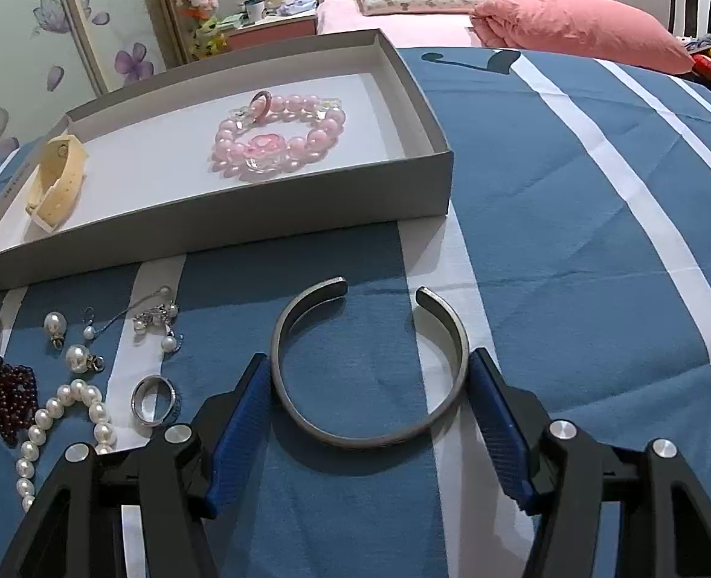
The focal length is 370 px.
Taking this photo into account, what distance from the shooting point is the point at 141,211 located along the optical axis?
0.466 feet

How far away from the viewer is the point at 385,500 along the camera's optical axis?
10.4 cm

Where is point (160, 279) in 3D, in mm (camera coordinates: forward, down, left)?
(164, -3, 95)

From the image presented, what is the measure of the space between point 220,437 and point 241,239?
0.348 ft

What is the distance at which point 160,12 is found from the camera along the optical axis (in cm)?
146.3

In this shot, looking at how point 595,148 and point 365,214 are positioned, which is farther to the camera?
point 595,148

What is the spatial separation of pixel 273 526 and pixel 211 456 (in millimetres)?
48

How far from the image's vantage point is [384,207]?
159mm

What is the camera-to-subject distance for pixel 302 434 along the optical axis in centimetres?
11.9

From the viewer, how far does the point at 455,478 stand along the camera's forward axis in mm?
105

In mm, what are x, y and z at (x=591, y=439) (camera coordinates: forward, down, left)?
(67, 35, -53)

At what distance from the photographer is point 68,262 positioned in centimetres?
16.2

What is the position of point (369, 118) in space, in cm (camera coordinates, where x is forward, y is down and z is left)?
(22.6, -11.1, -0.8)

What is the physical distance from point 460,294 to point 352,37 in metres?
0.25

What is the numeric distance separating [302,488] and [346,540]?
22mm

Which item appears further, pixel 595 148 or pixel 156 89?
pixel 156 89

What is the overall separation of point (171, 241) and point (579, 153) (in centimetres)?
23.8

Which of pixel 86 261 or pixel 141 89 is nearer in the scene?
pixel 86 261

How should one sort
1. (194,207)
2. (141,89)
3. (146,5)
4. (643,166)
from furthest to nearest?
(146,5), (141,89), (643,166), (194,207)

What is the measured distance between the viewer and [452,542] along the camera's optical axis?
9.3 centimetres

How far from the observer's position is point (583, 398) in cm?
11.2

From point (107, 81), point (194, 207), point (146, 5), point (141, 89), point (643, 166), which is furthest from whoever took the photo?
point (146, 5)

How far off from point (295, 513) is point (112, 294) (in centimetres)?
13.8
